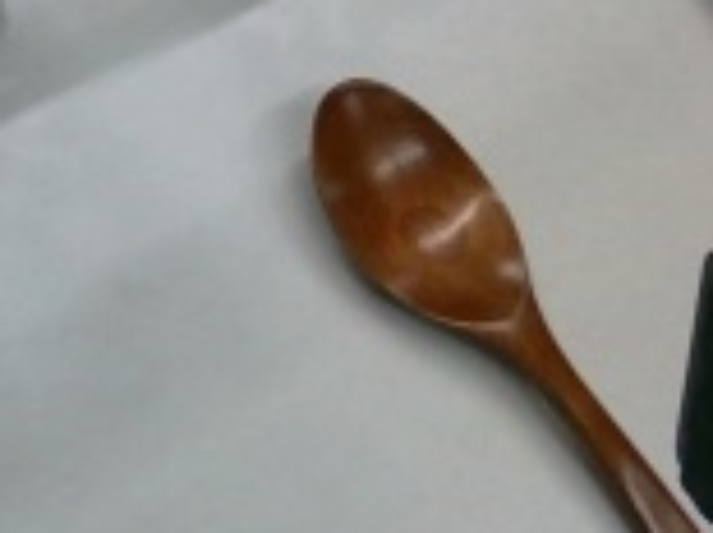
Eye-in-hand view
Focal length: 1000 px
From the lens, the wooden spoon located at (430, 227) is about 23.1 cm away.
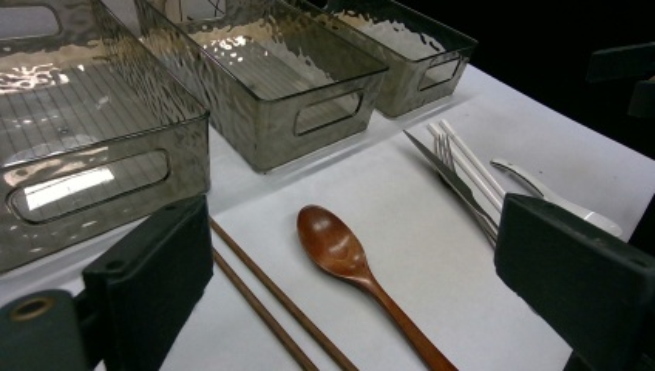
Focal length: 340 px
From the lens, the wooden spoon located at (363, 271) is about 24.1 cm away.
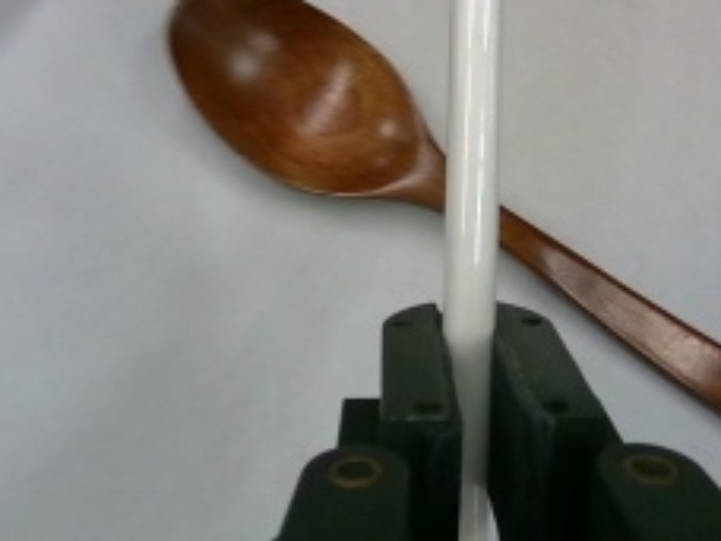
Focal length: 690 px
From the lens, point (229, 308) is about 17.3 cm away.
